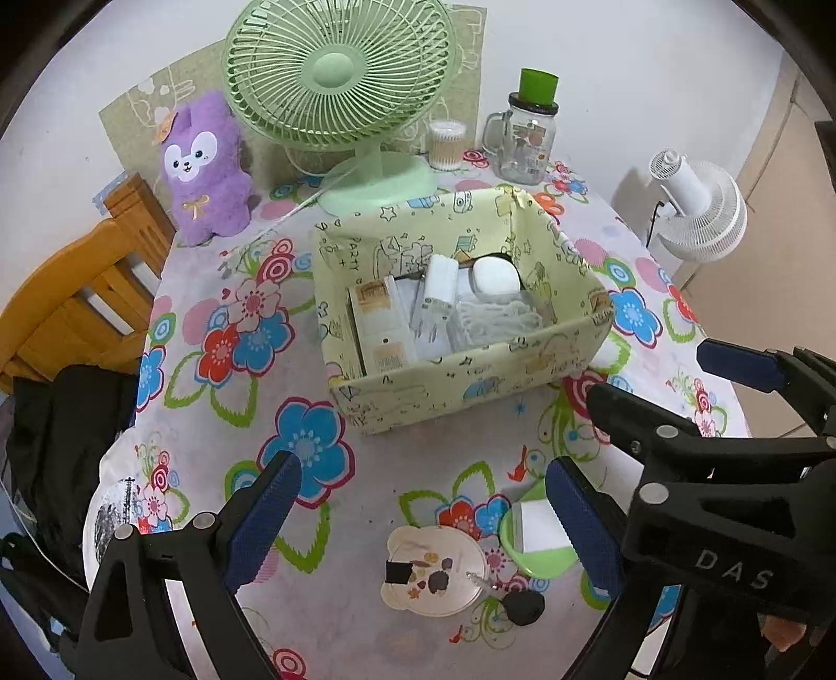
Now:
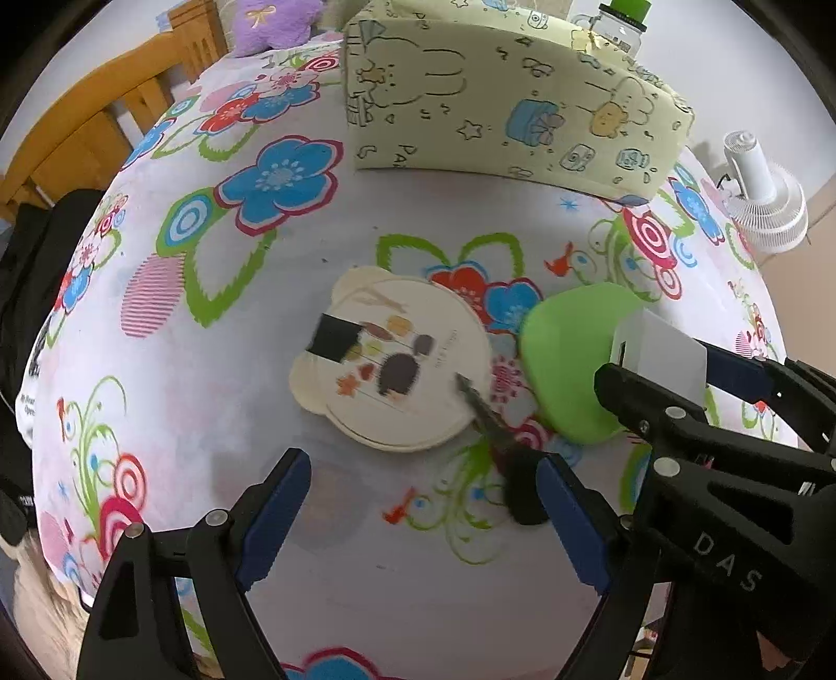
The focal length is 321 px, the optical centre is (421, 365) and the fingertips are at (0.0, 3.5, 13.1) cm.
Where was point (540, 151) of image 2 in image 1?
[490, 394]
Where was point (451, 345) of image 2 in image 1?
[461, 559]
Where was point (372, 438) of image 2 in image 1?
[435, 612]
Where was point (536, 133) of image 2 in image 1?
[486, 390]
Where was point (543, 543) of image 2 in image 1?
[536, 629]
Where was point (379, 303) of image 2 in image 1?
[416, 547]
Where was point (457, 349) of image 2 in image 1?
[465, 560]
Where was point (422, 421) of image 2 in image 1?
[457, 597]
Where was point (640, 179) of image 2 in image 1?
[573, 367]
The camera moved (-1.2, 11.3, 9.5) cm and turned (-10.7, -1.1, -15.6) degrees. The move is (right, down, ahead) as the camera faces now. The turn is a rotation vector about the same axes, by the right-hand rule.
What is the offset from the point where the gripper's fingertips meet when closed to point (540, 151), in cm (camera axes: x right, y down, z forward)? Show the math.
Match in image 1: (490, 394)
Lens distortion: too large to triangulate
Depth ≈ 14.3 cm
Right of the camera ≈ 6.7 cm
Down from the camera ≈ -12.0 cm
Offset = (right, down, depth) - fingertips = (6.7, -12.0, 14.3) - (0.0, 3.5, 13.1) = (6.7, -15.5, 1.2) cm
Would the fingertips close on that exact spot? no
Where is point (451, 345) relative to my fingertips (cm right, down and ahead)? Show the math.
Match in image 1: (461, 559)
Lens distortion: too large to triangulate
Depth ≈ 12.9 cm
Right of the camera = (x - centre x) × depth / focal length = (451 - 421) × 12.9 / 321 = 1.2 cm
Down from the camera = (y - centre y) × depth / focal length = (345 - 365) × 12.9 / 321 = -0.8 cm
Offset = (right, down, depth) - fingertips = (1.2, -0.8, 12.9) - (0.0, 3.5, 13.1) = (1.2, -4.3, -0.2) cm
Would the fingertips close on that exact spot? no
